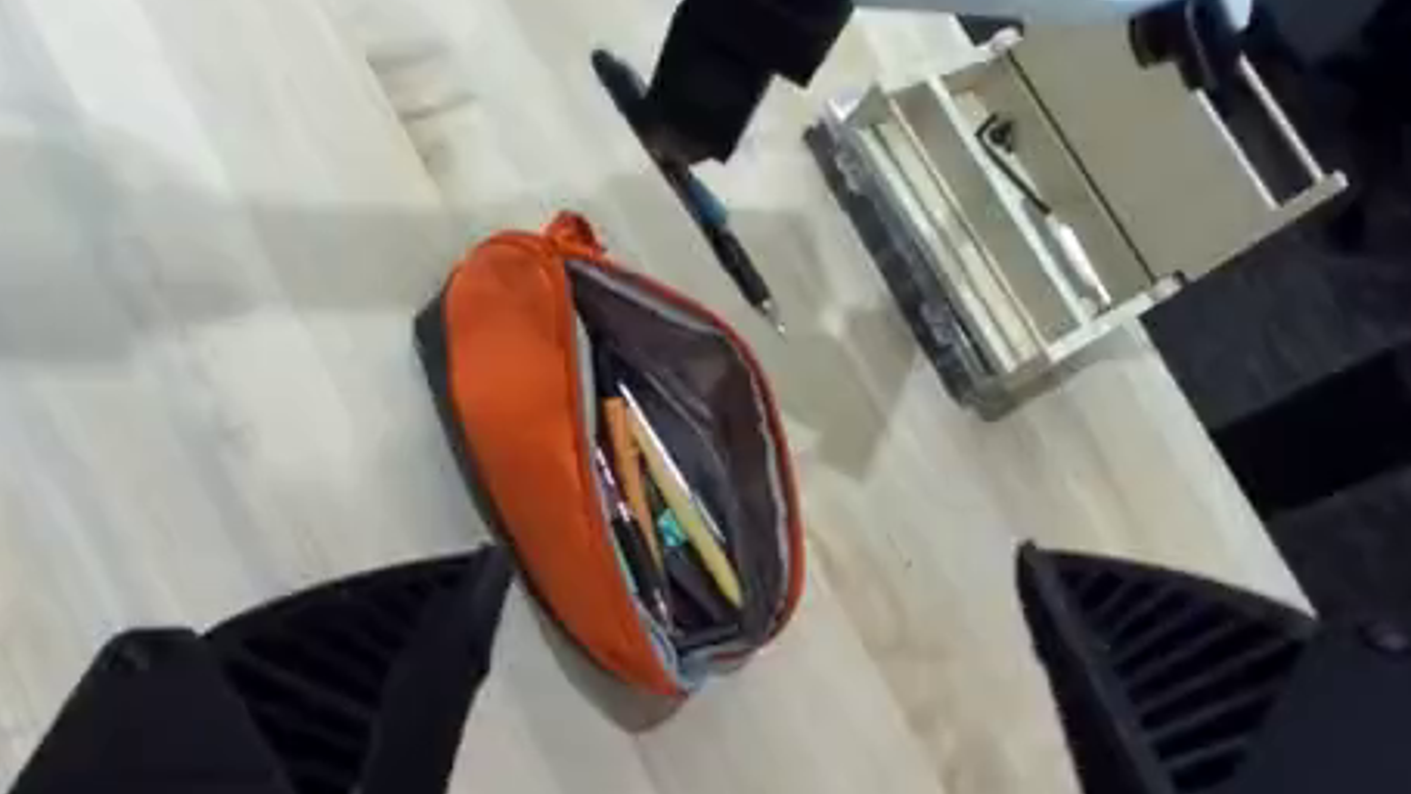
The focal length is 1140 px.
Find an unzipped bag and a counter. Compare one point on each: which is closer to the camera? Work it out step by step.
Unzipped bag: at (621, 497), depth: about 52.1 cm
Counter: at (26, 330), depth: about 47.3 cm
Depths: 47.3 < 52.1
Closer to the camera: counter
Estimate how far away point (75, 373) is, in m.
0.475
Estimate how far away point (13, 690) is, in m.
0.429
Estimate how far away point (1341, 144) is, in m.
2.502
